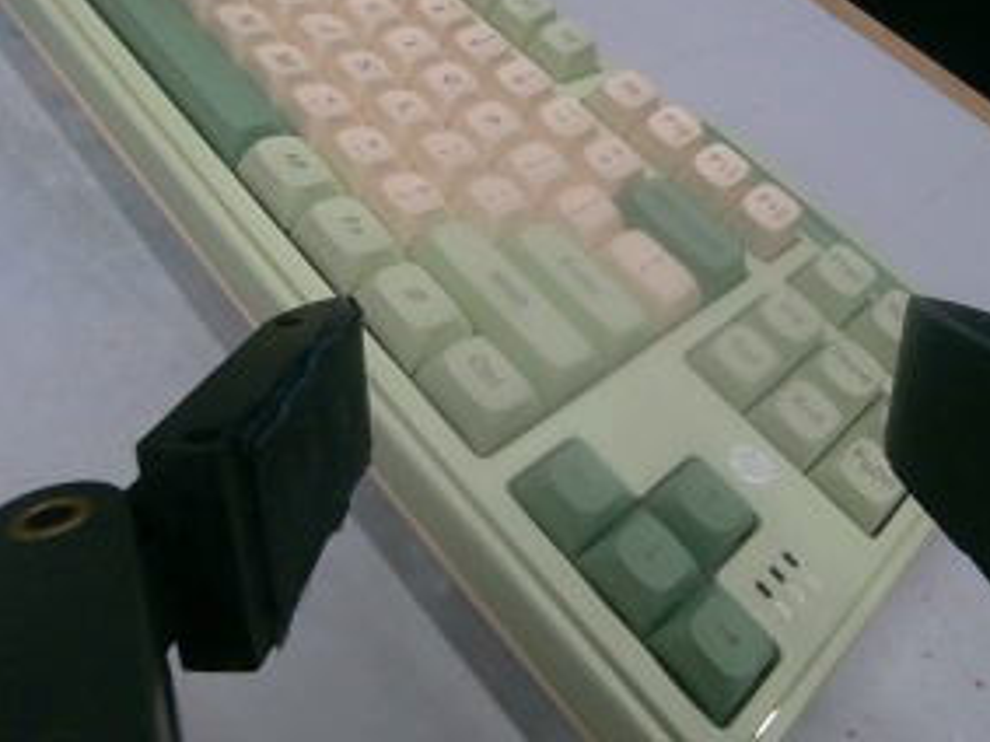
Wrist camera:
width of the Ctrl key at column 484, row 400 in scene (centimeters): 2.2
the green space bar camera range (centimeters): 18.5
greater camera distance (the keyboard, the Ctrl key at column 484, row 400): keyboard
